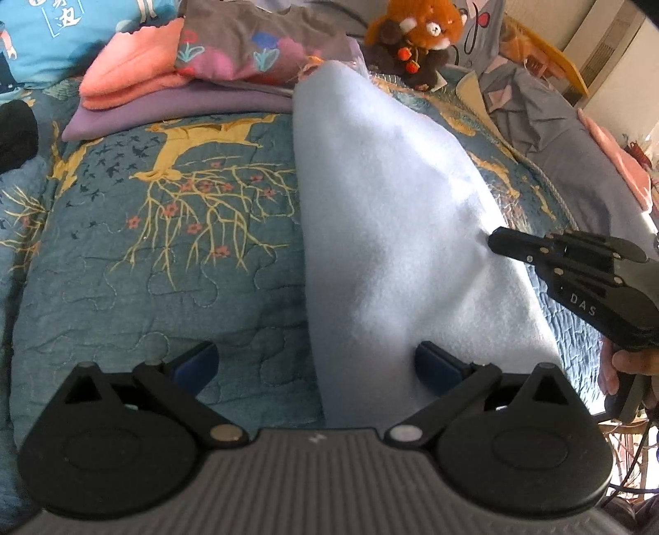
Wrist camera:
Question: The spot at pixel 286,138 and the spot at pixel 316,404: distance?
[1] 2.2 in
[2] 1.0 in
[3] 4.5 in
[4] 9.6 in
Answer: 4

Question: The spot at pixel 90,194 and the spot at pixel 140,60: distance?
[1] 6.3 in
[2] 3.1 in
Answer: 1

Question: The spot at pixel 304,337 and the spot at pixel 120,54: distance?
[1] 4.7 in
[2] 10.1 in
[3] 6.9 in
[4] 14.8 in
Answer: 4

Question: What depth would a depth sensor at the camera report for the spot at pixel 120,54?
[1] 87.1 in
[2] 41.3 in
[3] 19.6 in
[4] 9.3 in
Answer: 4

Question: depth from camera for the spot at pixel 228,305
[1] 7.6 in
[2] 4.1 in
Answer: 1

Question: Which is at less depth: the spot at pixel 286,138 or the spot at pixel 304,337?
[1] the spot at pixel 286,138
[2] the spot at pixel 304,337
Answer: 2

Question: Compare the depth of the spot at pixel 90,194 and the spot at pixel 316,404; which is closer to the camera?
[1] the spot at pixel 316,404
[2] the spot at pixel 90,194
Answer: 1

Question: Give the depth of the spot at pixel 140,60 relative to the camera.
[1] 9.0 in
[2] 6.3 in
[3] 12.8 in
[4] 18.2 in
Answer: 1

